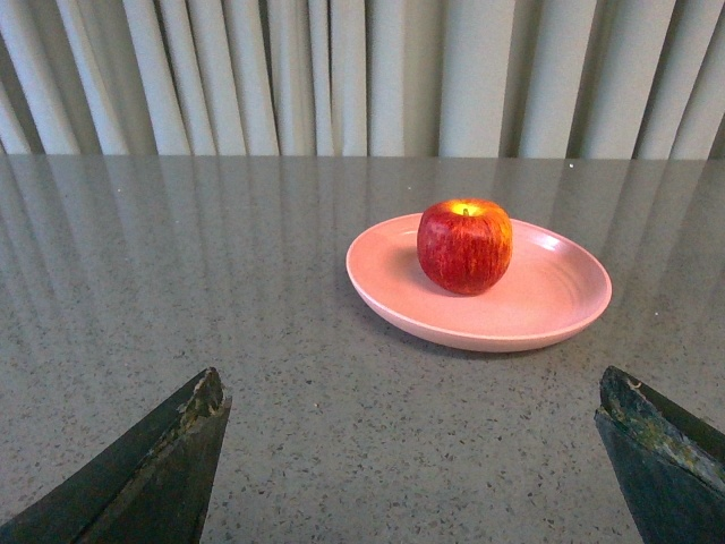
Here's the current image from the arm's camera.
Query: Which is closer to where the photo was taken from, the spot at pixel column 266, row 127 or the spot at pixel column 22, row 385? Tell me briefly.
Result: Looks like the spot at pixel column 22, row 385.
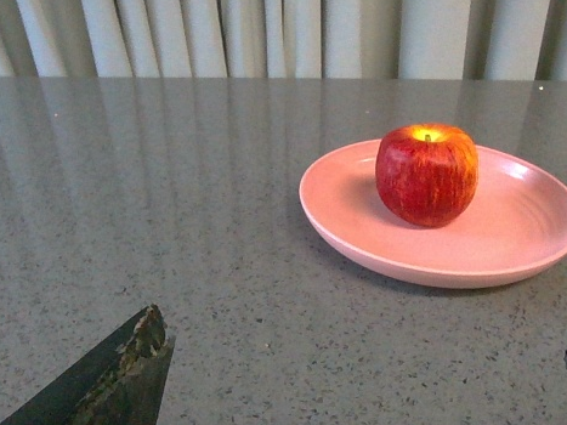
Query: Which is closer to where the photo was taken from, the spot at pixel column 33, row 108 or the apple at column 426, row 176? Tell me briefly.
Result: Looks like the apple at column 426, row 176.
